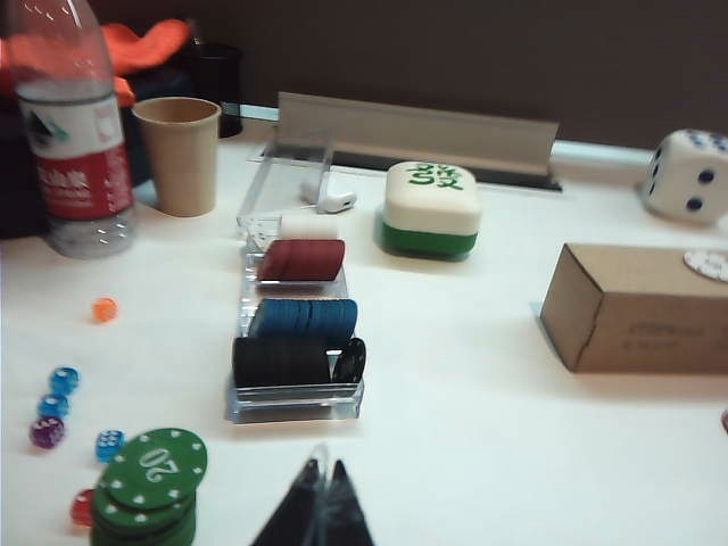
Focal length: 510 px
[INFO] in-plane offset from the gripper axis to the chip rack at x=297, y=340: left by 0.036 meters, down by 0.098 meters
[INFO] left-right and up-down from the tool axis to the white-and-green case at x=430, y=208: right by 0.054 meters, down by 0.082 meters
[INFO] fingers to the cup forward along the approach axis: 0.375 meters
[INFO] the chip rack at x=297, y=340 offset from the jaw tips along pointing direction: 0.177 meters
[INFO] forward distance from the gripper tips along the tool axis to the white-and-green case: 0.341 meters
